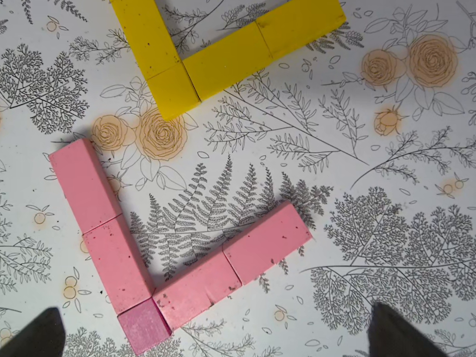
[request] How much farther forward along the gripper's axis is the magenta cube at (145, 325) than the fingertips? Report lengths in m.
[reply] Looks like 0.086 m.
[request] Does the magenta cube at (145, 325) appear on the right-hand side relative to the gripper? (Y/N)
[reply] N
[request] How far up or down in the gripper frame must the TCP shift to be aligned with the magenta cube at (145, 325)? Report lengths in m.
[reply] Go 0.123 m down.
